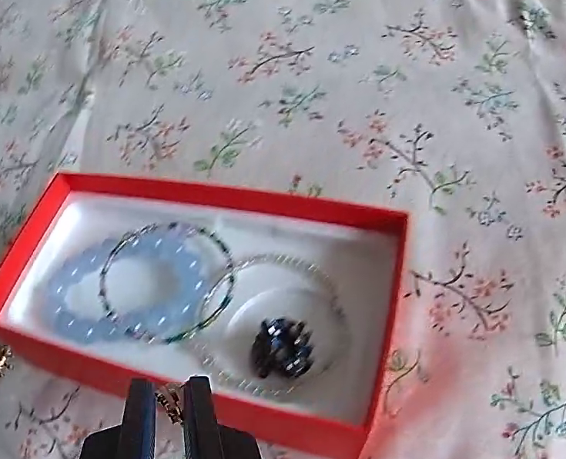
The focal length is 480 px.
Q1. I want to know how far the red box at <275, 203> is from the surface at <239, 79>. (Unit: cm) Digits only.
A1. 15.2

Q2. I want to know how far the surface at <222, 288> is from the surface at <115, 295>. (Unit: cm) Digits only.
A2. 4.8

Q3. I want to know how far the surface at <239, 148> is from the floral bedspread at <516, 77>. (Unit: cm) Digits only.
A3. 20.7

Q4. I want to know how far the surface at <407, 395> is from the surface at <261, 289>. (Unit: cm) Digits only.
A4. 8.2

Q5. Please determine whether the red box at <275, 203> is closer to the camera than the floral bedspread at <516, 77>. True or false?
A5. True.

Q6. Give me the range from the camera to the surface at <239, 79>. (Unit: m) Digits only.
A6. 0.326

